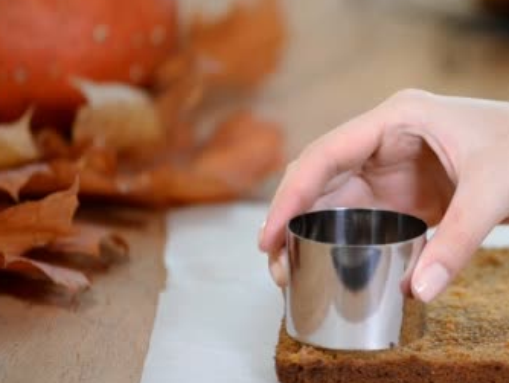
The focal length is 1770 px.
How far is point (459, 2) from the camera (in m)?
1.116
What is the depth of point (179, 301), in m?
0.734
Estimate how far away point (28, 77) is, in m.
0.875
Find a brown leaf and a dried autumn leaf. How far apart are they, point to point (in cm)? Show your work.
Brown leaf: at (233, 41), depth ~ 106.4 cm
Dried autumn leaf: at (204, 170), depth ~ 89.0 cm
Difference in the image plane ~ 7.9 cm
Depth difference = 106.4 - 89.0 = 17.4 cm
Total distance = sqrt(difference in the image plane**2 + depth difference**2) = sqrt(7.9**2 + 17.4**2) = 19.1 cm
